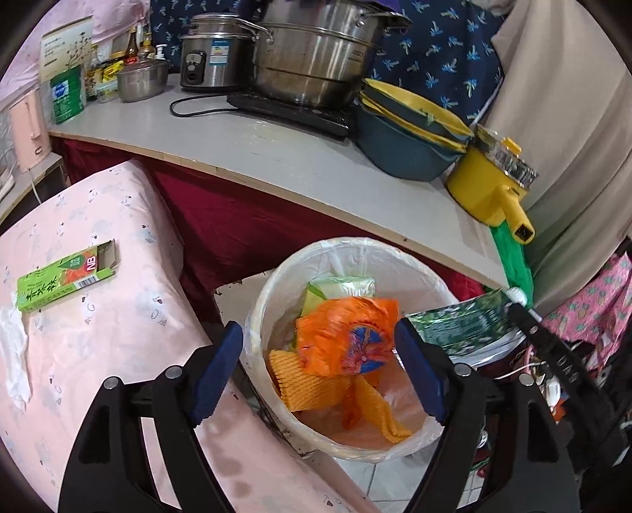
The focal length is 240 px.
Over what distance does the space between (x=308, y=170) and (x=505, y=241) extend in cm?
50.6

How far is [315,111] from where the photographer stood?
0.427 m

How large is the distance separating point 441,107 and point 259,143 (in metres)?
0.530

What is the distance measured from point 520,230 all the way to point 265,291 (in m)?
0.362

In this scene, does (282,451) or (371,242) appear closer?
(282,451)

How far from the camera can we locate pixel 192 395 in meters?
0.060

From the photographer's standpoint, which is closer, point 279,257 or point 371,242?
point 371,242

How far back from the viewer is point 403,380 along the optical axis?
0.977 feet

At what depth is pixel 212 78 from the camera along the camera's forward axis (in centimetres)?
48.5

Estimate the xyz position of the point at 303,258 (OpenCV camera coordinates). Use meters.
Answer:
(-0.014, 0.003, 0.261)

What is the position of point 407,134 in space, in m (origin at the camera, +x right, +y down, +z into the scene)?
(0.140, -0.190, 0.327)

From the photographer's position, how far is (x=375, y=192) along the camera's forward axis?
1.168ft

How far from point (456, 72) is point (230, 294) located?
2.684 feet

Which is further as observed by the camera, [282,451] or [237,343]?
[282,451]

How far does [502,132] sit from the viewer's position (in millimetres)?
457

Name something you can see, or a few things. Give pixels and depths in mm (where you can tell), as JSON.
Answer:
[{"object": "yellow cooker", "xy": [490, 186], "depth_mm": 352}, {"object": "pink-covered table", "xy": [119, 336], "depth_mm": 162}, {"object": "green box", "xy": [63, 280]}, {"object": "counter", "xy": [316, 158], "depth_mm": 379}, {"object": "white tissue", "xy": [14, 355]}, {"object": "white bin", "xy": [427, 272], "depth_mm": 289}]

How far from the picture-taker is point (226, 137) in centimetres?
36.4

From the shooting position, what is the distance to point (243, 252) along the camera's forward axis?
1.997 ft
